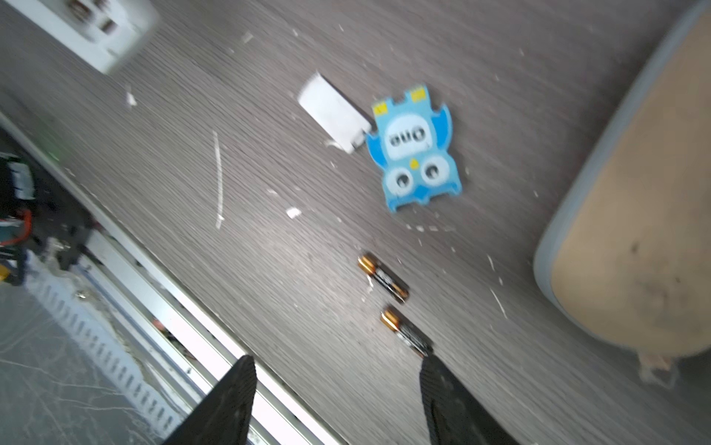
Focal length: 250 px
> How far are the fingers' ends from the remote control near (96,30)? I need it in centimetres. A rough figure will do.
20 cm in a straight line.
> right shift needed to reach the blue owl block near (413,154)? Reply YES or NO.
YES
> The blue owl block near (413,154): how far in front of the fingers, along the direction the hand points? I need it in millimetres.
Still 103 mm.
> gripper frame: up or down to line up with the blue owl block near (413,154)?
Move the gripper up.
